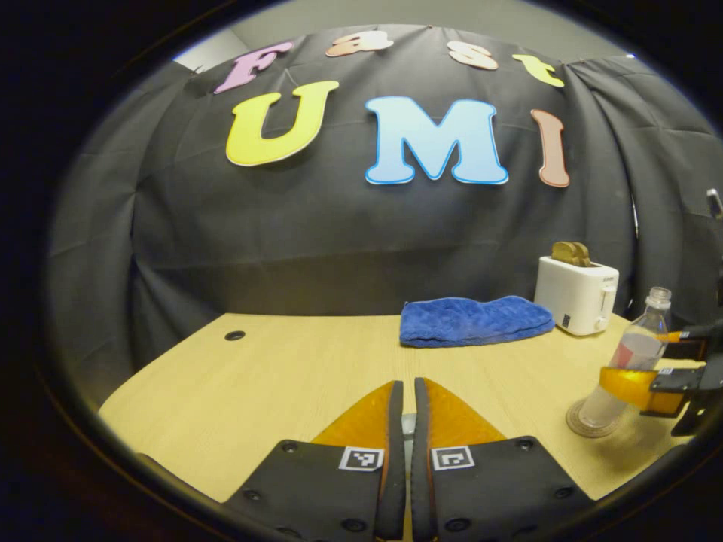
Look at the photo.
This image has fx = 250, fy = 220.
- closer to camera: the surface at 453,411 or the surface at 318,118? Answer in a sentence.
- Between the surface at 453,411 and the surface at 318,118, the lens is nearest to the surface at 453,411.
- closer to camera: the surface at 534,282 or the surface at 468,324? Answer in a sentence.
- Between the surface at 534,282 and the surface at 468,324, the lens is nearest to the surface at 468,324.
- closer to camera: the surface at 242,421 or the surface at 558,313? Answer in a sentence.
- Between the surface at 242,421 and the surface at 558,313, the lens is nearest to the surface at 242,421.
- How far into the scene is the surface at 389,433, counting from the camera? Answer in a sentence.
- The estimated depth of the surface at 389,433 from the camera is 0.075 m.
